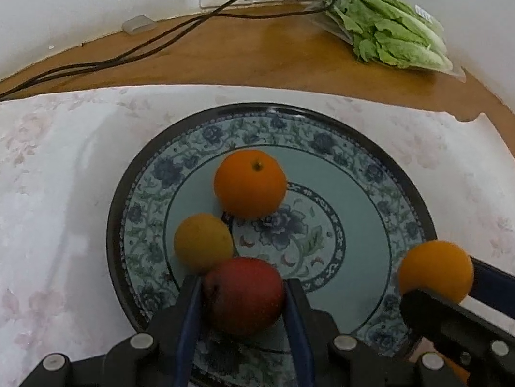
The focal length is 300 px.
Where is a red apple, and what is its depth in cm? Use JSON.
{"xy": [242, 290], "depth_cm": 10.3}
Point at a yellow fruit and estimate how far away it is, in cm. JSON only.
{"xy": [202, 238], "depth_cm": 12.0}
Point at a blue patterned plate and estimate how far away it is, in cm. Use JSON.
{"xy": [352, 213], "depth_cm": 16.3}
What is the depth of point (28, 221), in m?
0.14
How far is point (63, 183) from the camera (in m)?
0.16
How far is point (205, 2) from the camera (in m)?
0.33
